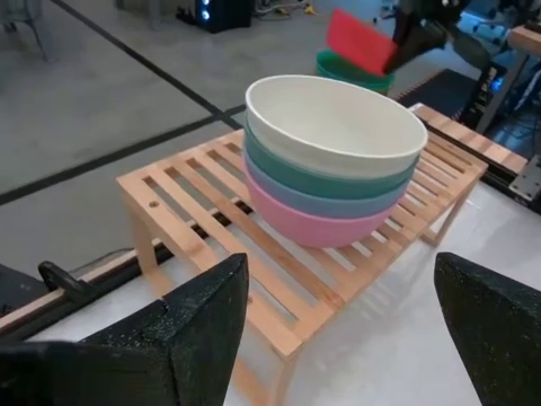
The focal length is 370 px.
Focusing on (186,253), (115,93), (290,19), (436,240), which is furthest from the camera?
(290,19)

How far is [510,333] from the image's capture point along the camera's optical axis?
6.8 centimetres

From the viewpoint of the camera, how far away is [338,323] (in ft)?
1.60

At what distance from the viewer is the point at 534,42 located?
1.66 m

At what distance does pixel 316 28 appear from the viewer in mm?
3864

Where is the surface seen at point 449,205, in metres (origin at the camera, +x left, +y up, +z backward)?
(-0.219, -0.003, -0.426)

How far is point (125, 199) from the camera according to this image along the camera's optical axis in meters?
0.39

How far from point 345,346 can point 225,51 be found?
3196 mm

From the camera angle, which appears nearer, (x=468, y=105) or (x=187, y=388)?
(x=187, y=388)

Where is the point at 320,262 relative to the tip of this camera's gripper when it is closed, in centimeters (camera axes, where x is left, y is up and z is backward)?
(-2.5, -3.4, -22.7)

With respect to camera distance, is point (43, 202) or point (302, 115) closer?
point (302, 115)

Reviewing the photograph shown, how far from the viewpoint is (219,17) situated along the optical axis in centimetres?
349.2

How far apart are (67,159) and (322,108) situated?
202.4 centimetres

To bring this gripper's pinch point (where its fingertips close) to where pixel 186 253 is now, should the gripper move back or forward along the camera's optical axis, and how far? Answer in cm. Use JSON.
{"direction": "forward", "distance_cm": 22.1}

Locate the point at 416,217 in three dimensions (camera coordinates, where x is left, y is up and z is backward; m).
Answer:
(-0.164, -0.016, -0.395)

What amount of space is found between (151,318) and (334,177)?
19.9 centimetres

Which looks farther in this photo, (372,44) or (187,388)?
(372,44)

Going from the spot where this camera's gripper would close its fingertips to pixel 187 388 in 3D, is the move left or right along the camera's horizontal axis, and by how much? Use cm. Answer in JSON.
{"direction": "left", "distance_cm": 3.7}

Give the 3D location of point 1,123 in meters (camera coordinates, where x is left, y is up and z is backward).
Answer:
(1.493, 0.444, -2.204)

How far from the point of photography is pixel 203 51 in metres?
3.19

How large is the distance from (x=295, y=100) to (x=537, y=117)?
2.94 metres

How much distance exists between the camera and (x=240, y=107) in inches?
102.48

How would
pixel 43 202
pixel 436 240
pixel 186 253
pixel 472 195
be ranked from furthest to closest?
pixel 43 202 > pixel 472 195 > pixel 436 240 > pixel 186 253

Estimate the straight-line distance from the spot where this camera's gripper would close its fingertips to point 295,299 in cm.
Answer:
20.6

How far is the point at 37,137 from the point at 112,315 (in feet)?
6.79

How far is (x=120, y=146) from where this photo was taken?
217.3 centimetres

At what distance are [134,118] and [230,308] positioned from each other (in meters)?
2.49
